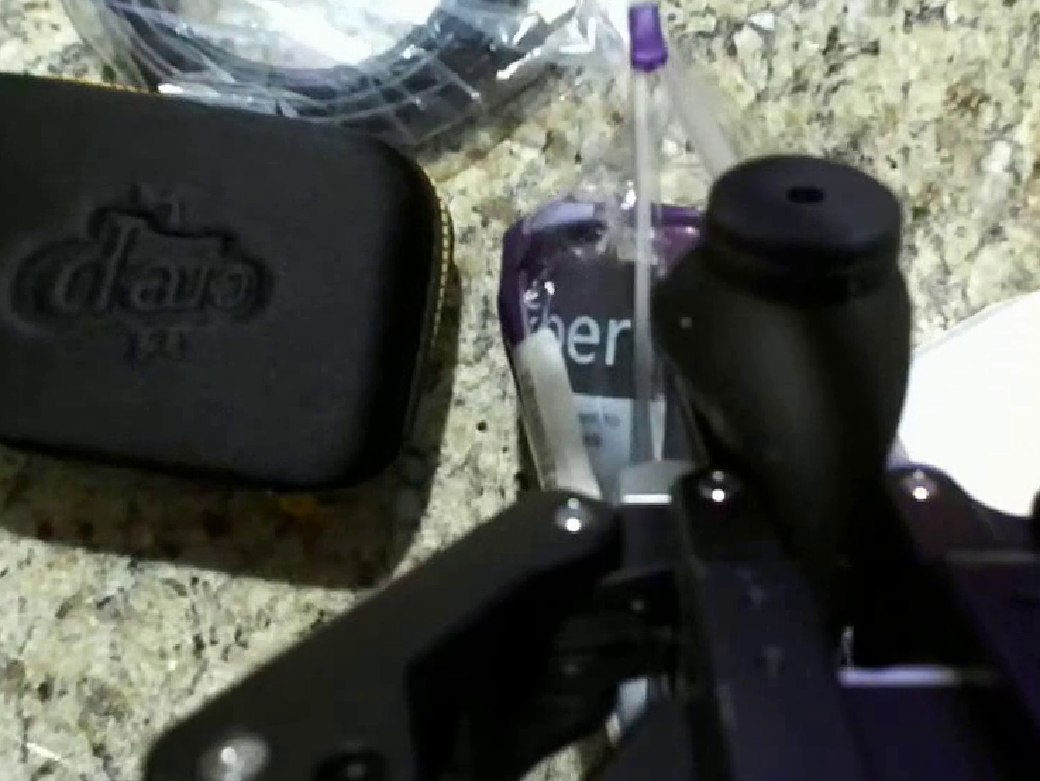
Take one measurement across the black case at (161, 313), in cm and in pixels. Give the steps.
True size ≈ 9.2 cm
Endpoints: (136, 463), (198, 104)
Size in pixels = √((198 − 136)² + (463 − 104)²) = 364 px
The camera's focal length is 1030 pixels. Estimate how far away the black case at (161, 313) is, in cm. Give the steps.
Distance from the camera = focal length × true size ÷ size in pixels = 1030 × 9.2 ÷ 364 = 26.0 cm
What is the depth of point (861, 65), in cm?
33.3
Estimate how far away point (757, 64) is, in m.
0.33
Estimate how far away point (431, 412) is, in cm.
31.5
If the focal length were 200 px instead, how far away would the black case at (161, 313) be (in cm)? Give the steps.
Distance from the camera = focal length × true size ÷ size in pixels = 200 × 9.2 ÷ 364 = 5.1 cm
